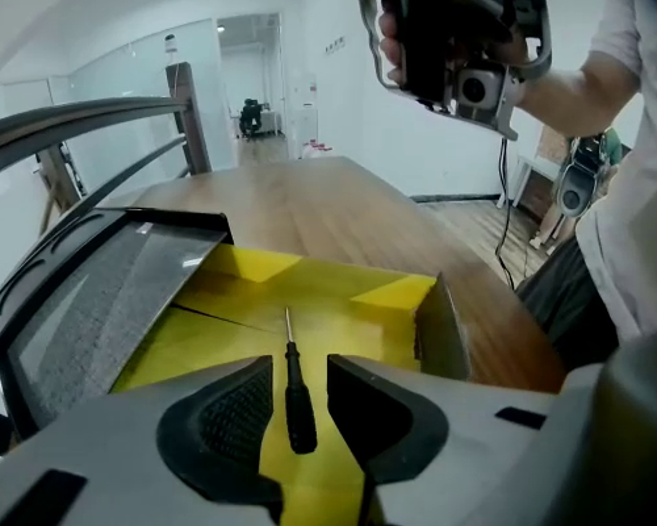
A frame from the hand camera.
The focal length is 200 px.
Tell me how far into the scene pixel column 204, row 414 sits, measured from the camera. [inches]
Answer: ~2.0 in
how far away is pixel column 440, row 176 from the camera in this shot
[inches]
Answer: ~82.1 in
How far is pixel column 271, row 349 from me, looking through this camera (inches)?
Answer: ~5.9 in
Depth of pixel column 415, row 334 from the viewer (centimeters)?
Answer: ~17.1 cm
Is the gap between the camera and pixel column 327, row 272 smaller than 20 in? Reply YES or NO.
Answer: YES
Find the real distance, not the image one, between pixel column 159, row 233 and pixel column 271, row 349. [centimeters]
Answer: ~15.3 cm
